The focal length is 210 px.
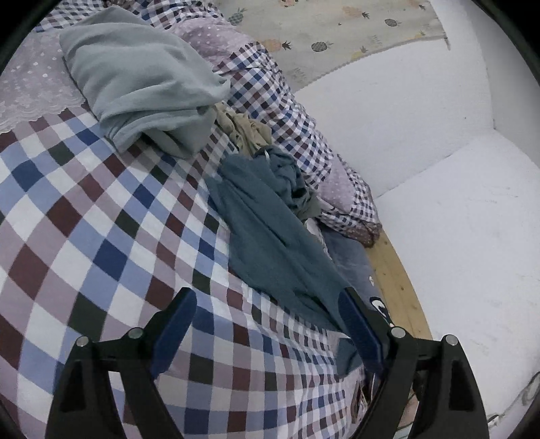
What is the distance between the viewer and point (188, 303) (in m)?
0.098

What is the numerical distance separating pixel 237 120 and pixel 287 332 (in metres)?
0.530

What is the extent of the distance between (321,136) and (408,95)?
84.3 centimetres

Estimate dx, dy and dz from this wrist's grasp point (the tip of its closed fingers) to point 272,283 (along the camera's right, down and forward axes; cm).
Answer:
(1.1, 4.1, 18.6)

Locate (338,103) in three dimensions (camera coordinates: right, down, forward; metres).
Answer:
(0.448, -0.811, 1.049)

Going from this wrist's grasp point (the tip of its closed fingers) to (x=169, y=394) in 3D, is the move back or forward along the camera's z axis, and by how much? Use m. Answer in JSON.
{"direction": "back", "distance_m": 0.022}

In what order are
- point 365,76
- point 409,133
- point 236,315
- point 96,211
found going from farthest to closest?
1. point 409,133
2. point 365,76
3. point 236,315
4. point 96,211

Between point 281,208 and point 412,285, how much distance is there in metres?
1.181

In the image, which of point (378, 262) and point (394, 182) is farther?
point (394, 182)

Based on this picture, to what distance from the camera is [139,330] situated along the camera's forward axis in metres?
0.066

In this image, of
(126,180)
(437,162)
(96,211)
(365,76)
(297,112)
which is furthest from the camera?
(437,162)

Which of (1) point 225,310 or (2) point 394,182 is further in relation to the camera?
(2) point 394,182

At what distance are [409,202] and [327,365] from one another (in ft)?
4.915

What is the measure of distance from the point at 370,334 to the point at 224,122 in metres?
0.540

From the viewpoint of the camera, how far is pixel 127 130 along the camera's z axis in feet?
0.518

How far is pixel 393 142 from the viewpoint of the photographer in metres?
1.226

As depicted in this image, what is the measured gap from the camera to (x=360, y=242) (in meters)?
1.231

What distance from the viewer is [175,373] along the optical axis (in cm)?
12.4

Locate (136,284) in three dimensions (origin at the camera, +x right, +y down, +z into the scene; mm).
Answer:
(-100, 39, 136)

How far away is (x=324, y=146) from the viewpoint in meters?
0.892

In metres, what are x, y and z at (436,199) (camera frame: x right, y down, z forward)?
(1.336, -0.272, 1.208)

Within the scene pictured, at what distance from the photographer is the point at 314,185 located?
88.7cm

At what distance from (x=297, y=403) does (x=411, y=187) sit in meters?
1.794

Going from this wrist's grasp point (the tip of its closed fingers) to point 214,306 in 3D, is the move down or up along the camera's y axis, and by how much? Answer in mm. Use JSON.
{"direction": "down", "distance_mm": 42}

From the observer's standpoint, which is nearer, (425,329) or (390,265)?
(425,329)

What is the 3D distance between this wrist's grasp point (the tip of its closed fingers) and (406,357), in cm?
9.4

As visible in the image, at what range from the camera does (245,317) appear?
0.775ft
